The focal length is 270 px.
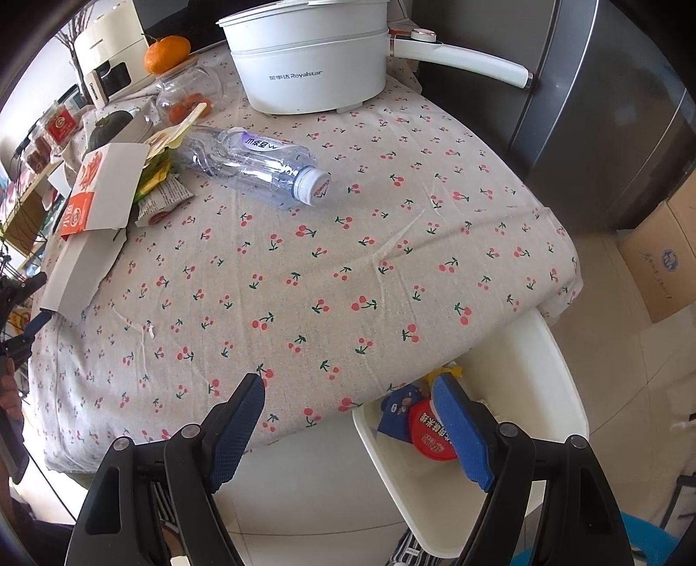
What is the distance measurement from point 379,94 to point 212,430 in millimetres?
443

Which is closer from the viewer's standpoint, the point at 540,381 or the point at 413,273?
the point at 413,273

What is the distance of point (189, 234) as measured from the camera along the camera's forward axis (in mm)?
234

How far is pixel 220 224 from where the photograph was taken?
23.5 cm

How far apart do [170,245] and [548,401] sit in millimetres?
463

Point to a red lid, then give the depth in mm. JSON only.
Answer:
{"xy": [430, 435], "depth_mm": 360}

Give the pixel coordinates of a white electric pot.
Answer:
(309, 65)

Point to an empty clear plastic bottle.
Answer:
(257, 165)

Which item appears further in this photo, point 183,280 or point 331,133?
point 331,133

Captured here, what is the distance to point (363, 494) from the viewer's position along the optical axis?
40.0 centimetres

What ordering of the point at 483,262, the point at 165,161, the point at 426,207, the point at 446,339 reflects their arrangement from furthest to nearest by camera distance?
the point at 165,161, the point at 426,207, the point at 483,262, the point at 446,339

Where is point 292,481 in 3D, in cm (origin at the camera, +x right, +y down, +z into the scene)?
(-10.6, 32.4, 41.0)

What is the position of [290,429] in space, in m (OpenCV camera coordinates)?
(-0.042, 0.086, 0.169)

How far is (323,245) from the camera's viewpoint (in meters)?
0.216

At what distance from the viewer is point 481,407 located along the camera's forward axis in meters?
0.084

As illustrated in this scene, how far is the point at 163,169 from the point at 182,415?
0.943 ft

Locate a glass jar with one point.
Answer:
[187, 91]

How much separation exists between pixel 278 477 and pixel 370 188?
0.489 metres

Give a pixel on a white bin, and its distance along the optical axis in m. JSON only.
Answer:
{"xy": [543, 392], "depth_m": 0.247}

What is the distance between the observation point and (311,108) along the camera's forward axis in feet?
0.897

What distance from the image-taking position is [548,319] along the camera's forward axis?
24.8 cm

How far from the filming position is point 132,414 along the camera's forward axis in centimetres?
16.5
